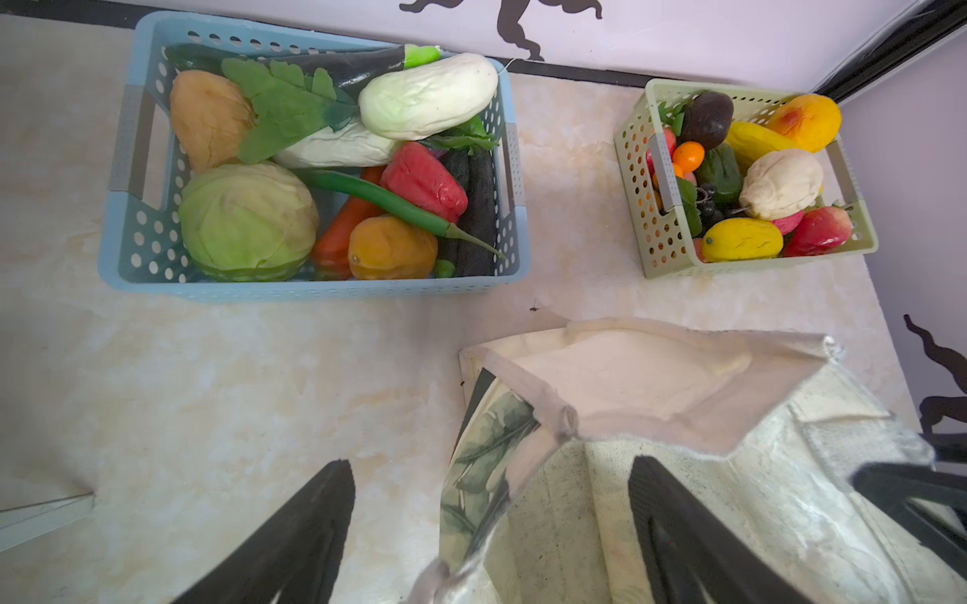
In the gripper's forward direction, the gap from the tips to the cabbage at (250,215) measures 17 centimetres.
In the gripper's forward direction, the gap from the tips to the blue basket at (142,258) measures 16 centimetres.
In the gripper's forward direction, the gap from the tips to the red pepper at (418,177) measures 24 centimetres.
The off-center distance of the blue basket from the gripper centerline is 24 centimetres left.
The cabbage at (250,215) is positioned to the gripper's left.
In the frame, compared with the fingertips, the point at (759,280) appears higher.
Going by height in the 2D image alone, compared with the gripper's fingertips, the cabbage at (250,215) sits higher.
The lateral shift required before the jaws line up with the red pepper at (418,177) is 6 centimetres left.
